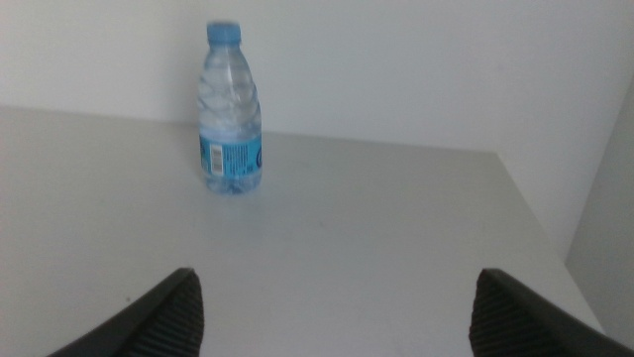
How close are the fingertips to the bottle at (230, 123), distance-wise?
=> 352 mm
